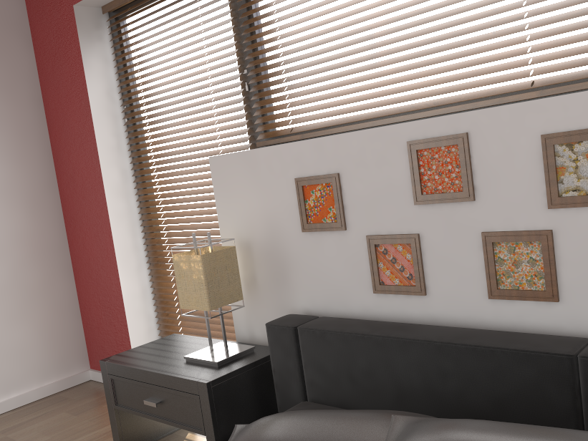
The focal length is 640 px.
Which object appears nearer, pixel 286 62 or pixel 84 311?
pixel 286 62

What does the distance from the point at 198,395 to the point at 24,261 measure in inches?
72.3

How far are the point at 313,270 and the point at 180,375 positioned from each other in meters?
0.62

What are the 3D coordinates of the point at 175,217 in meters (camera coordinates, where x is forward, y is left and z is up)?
(3.28, 0.62, 0.02)

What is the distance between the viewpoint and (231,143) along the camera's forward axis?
9.59 feet

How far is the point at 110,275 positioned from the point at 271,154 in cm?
154

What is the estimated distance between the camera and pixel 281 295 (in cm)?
248

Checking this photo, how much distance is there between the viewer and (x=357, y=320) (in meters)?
2.15

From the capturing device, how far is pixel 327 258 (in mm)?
2296

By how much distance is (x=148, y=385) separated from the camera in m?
2.41

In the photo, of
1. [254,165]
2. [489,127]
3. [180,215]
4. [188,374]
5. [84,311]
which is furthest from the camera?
[84,311]

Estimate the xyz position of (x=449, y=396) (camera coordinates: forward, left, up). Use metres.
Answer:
(1.83, -0.44, -0.51)

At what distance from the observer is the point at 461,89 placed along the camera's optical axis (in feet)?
7.04

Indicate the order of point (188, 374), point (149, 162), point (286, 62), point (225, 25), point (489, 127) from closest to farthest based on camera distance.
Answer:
point (489, 127) → point (188, 374) → point (286, 62) → point (225, 25) → point (149, 162)

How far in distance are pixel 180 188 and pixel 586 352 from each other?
2.15 metres

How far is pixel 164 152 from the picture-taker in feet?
11.1

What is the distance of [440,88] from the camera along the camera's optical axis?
7.28 feet

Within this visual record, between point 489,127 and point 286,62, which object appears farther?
point 286,62

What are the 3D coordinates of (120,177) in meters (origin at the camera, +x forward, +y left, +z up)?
(3.47, 0.95, 0.24)

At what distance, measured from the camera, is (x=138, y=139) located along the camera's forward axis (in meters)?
3.41

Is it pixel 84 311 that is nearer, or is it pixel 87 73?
pixel 87 73

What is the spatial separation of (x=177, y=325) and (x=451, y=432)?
7.63 feet

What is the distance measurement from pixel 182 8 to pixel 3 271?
5.71ft
